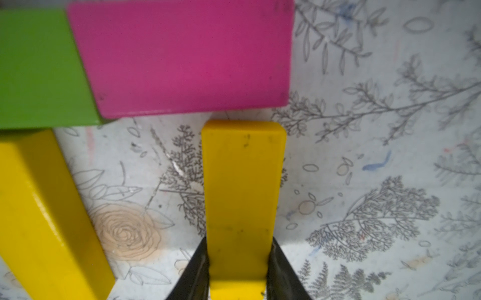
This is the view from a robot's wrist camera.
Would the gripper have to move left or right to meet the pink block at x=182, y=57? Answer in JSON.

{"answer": "left"}

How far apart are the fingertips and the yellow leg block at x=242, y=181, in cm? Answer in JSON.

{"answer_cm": 5.0}

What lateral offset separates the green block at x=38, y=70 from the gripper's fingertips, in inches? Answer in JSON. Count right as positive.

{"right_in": -2.3}

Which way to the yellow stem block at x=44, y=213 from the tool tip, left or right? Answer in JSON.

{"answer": "left"}

